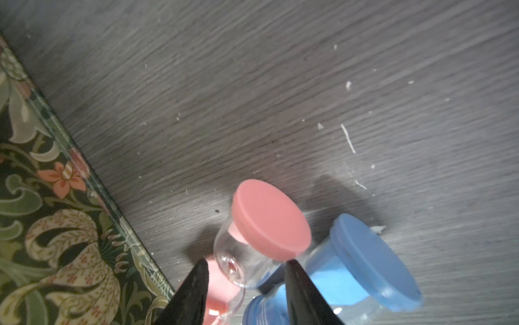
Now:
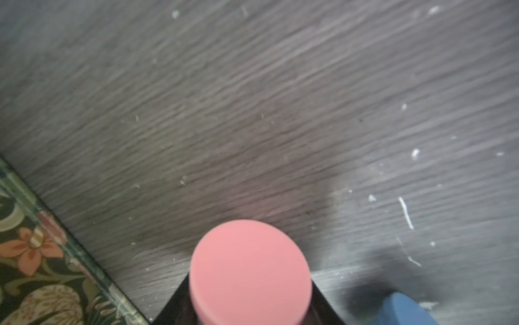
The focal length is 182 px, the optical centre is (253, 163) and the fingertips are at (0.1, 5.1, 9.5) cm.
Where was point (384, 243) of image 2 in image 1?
[334, 167]
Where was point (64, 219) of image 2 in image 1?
[89, 156]
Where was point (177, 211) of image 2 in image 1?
[174, 145]
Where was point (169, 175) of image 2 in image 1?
[168, 112]
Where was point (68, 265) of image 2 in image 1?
[89, 198]
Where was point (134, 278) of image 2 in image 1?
[140, 211]
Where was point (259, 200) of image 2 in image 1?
[235, 132]
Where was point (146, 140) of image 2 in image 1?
[152, 83]
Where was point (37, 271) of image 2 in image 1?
[66, 197]
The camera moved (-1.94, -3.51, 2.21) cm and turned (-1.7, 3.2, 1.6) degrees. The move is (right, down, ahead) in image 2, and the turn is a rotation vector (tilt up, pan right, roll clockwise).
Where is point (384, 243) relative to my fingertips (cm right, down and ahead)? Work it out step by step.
In image 1: (334, 167)
Lens distortion: small
Corrected for the turn = (334, 167) rotated by (1.7, -3.2, -1.6) degrees = (322, 159)
Parallax in y = 159 - 243 = -84 px
Pixels from centre = 159 - 163 = -4 px
Depth = (focal length * move down - pixels from centre * move ahead) / parallax = (182 * (-3.51) - (-4) * 2.21) / (-84) = (-638.82 - (-8.84)) / (-84) = -629.98 / (-84) = 7.5 cm
Right of the camera ≈ 5.4 cm
Down from the camera ≈ 3.1 cm
From the fingertips = (right, down, depth) - fingertips = (5.4, 3.1, 7.5) - (0.1, 5.1, 9.5) = (5.3, -2.0, -2.0) cm
If I closed now, would that point be between the fingertips? no
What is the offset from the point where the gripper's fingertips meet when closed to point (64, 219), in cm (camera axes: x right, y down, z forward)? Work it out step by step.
In image 1: (89, 156)
Lens distortion: small
Corrected for the turn = (89, 156) rotated by (1.7, -3.2, -1.6) degrees = (69, 155)
Parallax in y = 155 - 219 = -64 px
Pixels from centre = 155 - 163 = -8 px
Depth = (focal length * move down - pixels from centre * move ahead) / parallax = (182 * (-3.51) - (-8) * 2.21) / (-64) = (-638.82 - (-17.68)) / (-64) = -621.14 / (-64) = 9.7 cm
Right of the camera ≈ -10.1 cm
Down from the camera ≈ 2.8 cm
From the fingertips = (right, down, depth) - fingertips = (-10.1, 2.8, 9.7) - (0.1, 5.1, 9.5) = (-10.2, -2.3, 0.2) cm
If I closed now, would that point be between the fingertips? no
